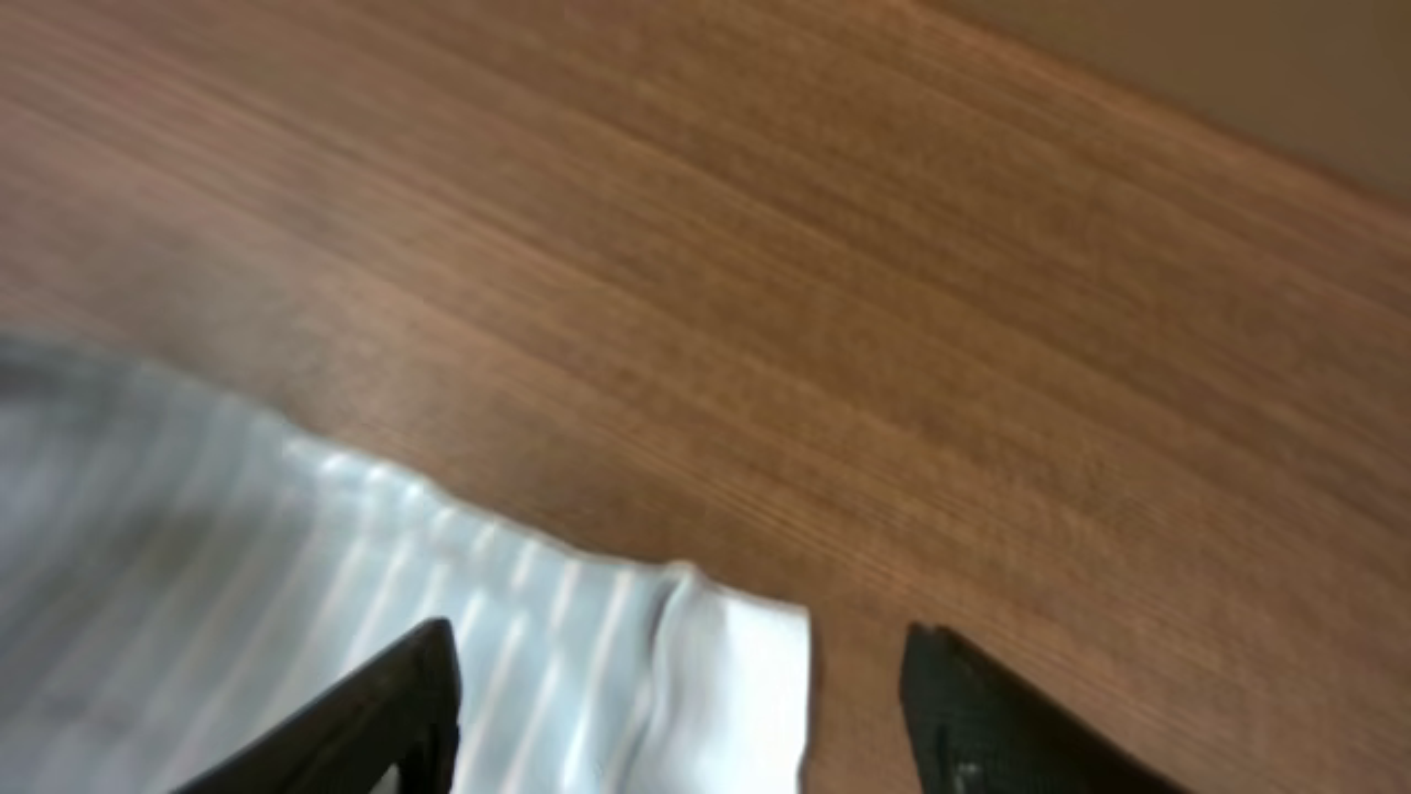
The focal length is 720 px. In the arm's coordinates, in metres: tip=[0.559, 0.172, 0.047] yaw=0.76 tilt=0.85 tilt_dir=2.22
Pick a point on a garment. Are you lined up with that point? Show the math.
Garment: pixel (228, 552)
Spot straight below the gripper: (664, 674)
Error right in the image: about -0.093 m
Error up in the image: about 0.023 m
Image right, in the arm's axes = (cos(yaw), sin(yaw)) = (cos(0.76), sin(0.76)) = (0.725, 0.689)
Image up, in the arm's axes = (-sin(yaw), cos(yaw)) = (-0.689, 0.725)
Move = error right * image right + error up * image up = -0.093 * (0.725, 0.689) + 0.023 * (-0.689, 0.725) = (-0.083, -0.047) m
Target = tip + move = (0.559, 0.172) + (-0.083, -0.047) = (0.476, 0.125) m
Distance to move = sqrt((-0.083)^2 + (-0.047)^2) = 0.095 m
Lined up (within 0.02 m)? 0.095 >= 0.02, so no
